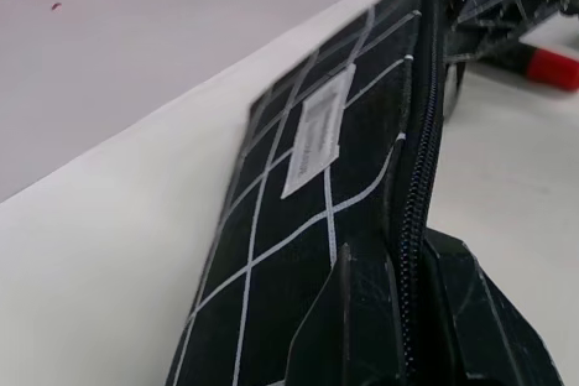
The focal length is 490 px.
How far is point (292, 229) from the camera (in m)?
0.135
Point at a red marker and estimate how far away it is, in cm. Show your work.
Pixel: (541, 66)
Endpoints: (532, 81), (543, 48)
Span in the image = sqrt((543 - 532)^2 + (81 - 48)^2) = 35 px
Actual span ≈ 1.9 cm
Distance from the camera = focal length * actual span / span in the image = 490 * 1.9 / 35 = 26.6 cm
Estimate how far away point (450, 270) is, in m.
0.073
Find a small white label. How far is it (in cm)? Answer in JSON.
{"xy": [316, 146], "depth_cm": 15.8}
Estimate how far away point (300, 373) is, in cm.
6.3
